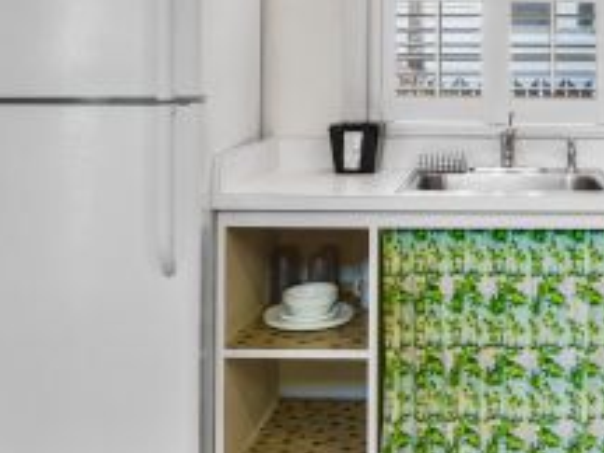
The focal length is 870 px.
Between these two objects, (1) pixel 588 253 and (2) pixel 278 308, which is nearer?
(1) pixel 588 253

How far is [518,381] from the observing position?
89.7 inches

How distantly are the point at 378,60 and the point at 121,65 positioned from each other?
3.30 feet

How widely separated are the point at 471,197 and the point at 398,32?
85cm

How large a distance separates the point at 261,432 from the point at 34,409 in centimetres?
71

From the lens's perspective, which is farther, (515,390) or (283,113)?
(283,113)

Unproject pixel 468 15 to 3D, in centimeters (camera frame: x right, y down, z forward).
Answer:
(54, -69, 279)

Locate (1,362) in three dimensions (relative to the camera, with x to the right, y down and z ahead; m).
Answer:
(-0.67, 0.30, 2.30)

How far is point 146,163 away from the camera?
2164 mm

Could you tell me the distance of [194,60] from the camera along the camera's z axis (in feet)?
7.07

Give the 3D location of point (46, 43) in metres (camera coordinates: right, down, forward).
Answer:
(-0.58, -0.43, 2.16)

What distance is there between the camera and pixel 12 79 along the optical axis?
2.19 metres

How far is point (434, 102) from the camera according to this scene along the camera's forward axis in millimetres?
2859

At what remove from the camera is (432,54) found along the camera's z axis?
284 cm

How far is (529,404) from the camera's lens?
2.28 metres

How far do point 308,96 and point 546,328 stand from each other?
1.15 m

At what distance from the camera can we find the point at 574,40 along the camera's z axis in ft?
8.95

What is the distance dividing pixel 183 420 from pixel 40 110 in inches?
31.5

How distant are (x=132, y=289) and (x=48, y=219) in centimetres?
25

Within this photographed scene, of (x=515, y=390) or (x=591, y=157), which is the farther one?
(x=591, y=157)

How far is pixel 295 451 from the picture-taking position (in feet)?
8.60
